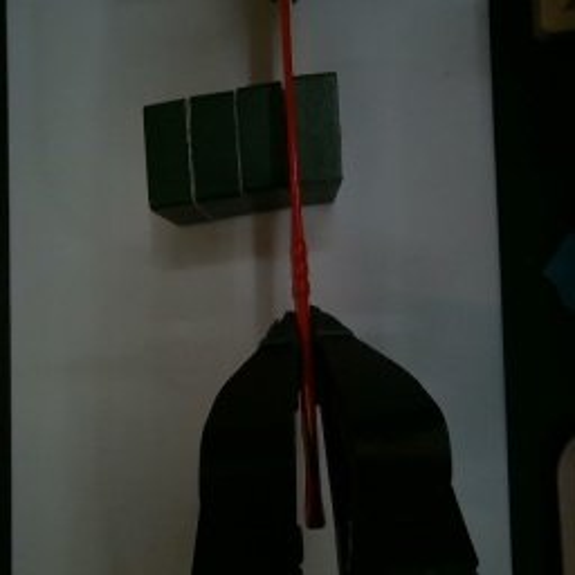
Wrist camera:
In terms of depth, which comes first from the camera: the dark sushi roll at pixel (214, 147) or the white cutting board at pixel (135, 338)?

the dark sushi roll

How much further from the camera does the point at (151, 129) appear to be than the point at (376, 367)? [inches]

approximately 2.7 inches

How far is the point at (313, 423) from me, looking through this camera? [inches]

approximately 4.2 inches

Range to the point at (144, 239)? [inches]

approximately 7.8 inches

